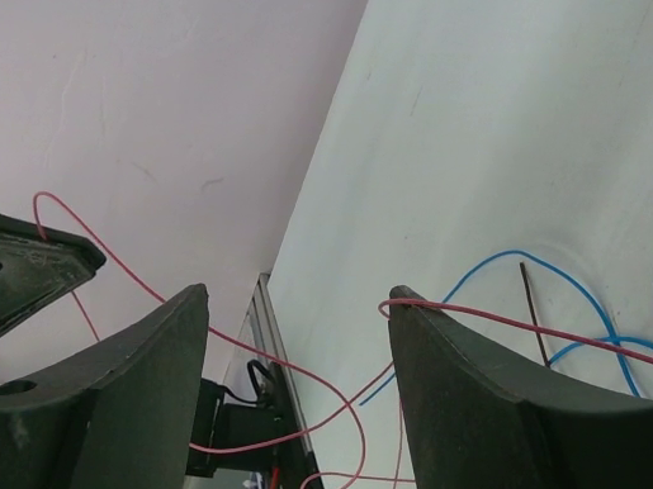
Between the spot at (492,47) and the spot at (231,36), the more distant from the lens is the spot at (231,36).
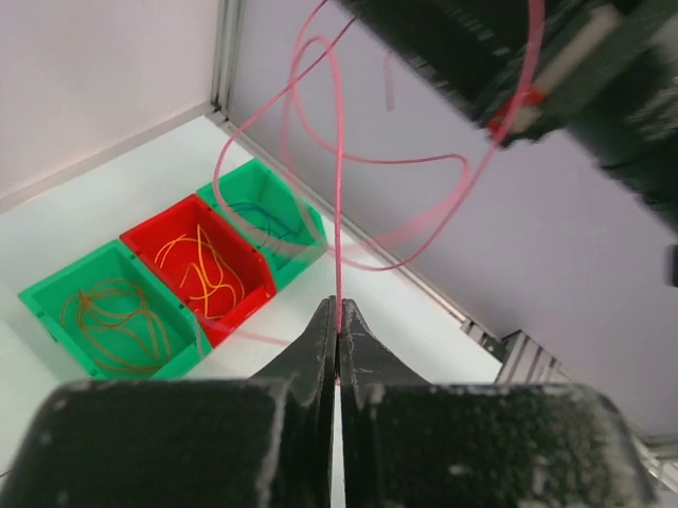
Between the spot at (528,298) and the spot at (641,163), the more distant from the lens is the spot at (528,298).
